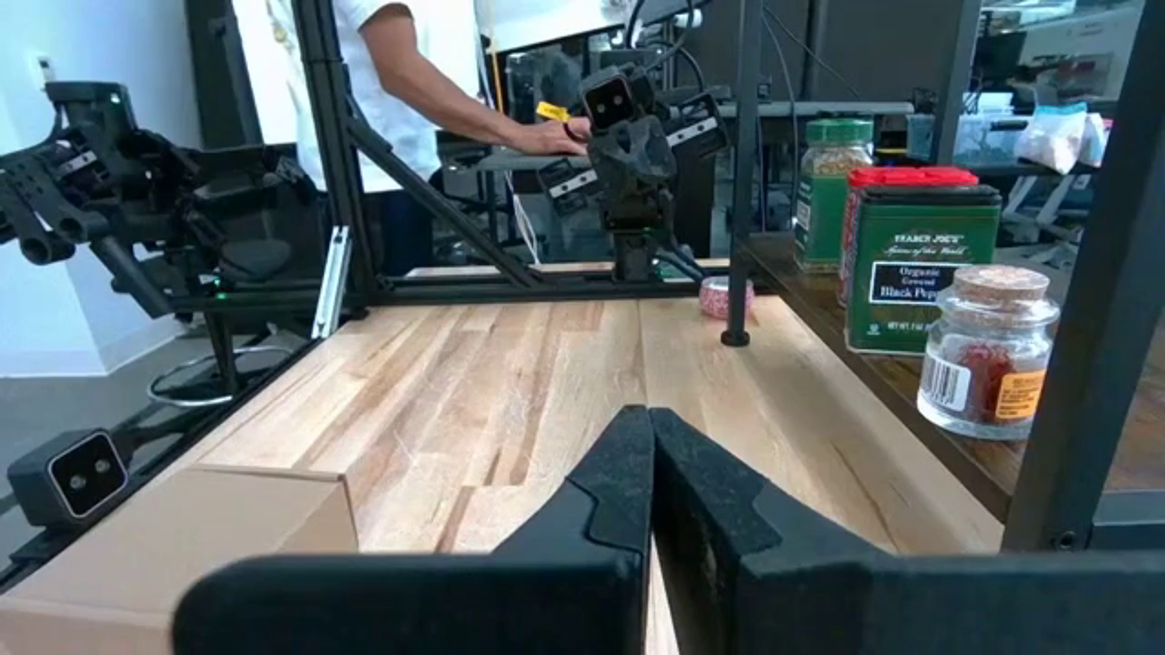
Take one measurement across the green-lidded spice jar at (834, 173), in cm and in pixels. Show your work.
Actual size ~ 10.7 cm
Edges: (821, 272), (842, 118)
Size in pixels = sqrt((842 - 821)**2 + (272 - 118)**2) = 155 px
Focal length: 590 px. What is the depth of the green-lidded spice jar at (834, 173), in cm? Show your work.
Depth = focal length * actual size / size in pixels = 590 * 10.7 / 155 = 40.7 cm
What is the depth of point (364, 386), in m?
0.559
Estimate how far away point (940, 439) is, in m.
0.231
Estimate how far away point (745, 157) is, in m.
0.537
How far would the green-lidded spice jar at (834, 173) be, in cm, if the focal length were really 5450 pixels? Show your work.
Depth = focal length * actual size / size in pixels = 5450 * 10.7 / 155 = 376.2 cm
